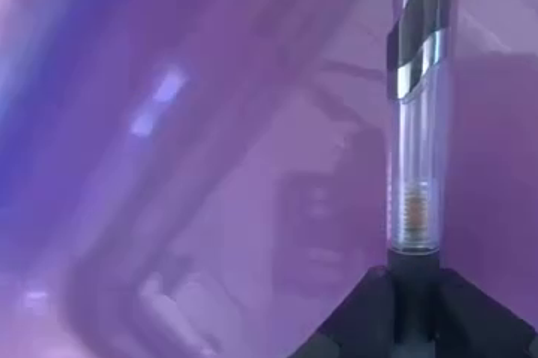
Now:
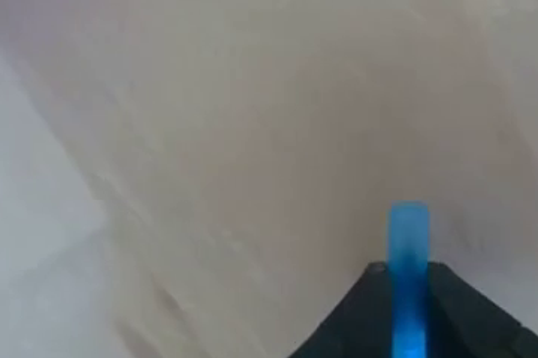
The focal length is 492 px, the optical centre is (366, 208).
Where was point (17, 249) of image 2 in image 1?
out of view
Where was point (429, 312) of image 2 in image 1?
on the gripper
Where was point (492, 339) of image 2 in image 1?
on the gripper
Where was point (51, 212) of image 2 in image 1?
out of view
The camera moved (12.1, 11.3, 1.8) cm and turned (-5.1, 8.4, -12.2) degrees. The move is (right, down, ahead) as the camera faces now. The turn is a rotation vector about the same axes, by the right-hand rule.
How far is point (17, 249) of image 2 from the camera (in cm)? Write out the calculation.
In image 1: out of view, so can't triangulate
Depth ~ 12.4 cm
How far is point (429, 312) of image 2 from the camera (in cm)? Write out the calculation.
In image 1: it moves with the camera, so can't triangulate
Depth ~ 9.3 cm
